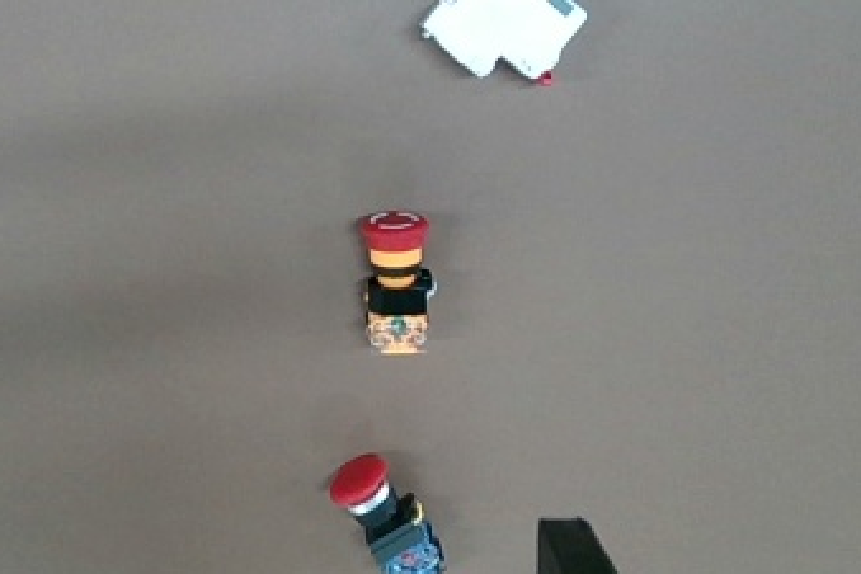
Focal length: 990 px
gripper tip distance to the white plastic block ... 403 millimeters
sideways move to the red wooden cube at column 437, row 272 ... no red wooden cube in this image
